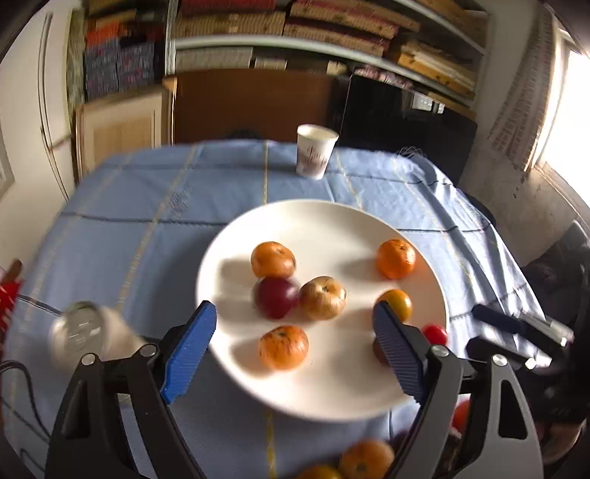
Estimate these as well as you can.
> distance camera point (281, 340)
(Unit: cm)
Maybe 16 centimeters.
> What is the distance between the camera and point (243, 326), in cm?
It's about 19 centimeters away.
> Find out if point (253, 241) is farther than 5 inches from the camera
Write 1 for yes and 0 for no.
1
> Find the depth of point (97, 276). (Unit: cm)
I'd estimate 20 centimeters.
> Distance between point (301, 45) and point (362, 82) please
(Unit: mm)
Roughly 353 millimeters.
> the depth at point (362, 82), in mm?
About 908 millimeters.
